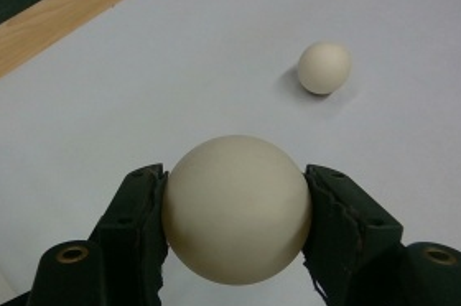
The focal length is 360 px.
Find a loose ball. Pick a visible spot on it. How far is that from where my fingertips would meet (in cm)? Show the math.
Where the fingertips would meet: at (231, 206), depth ≈ 11.4 cm
Loose ball: at (323, 66), depth ≈ 26.4 cm
Forward = object depth - fingertip depth = 26.4 - 11.4 = 15.0 cm
Right of the fingertips ≈ 8.1 cm
Down from the fingertips ≈ -9.4 cm
Straight-line distance = √(forward² + right² + down²) = √(15.0² + 8.1² + (-9.4)²) = 19.5 cm
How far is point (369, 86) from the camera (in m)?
0.294
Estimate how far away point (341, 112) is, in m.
0.283
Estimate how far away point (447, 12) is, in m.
0.332
